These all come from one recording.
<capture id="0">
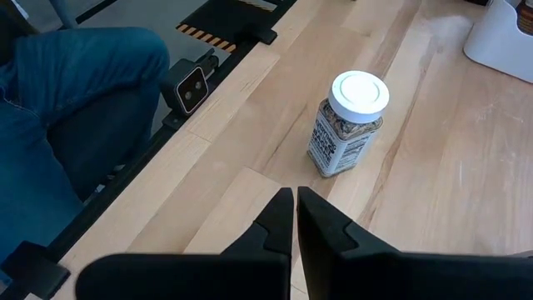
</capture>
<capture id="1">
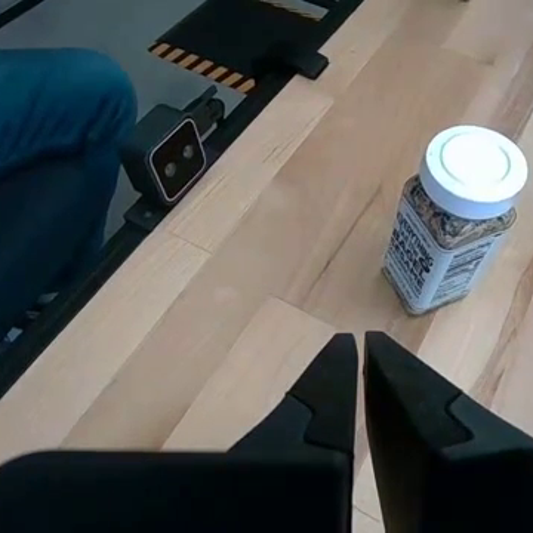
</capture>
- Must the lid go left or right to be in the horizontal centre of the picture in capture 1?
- left
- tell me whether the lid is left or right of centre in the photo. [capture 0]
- right
